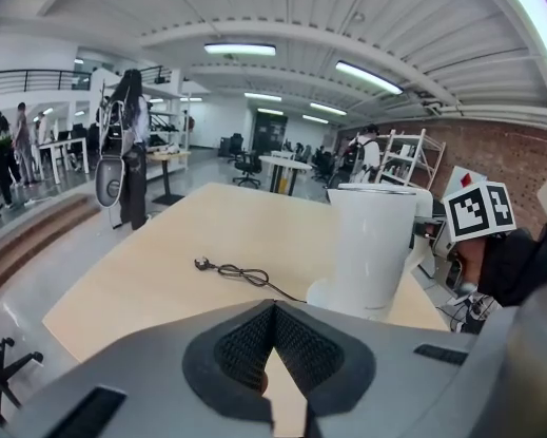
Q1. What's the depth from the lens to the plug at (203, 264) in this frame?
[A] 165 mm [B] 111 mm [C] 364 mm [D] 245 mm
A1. C

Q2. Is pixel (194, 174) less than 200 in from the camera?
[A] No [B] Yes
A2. B

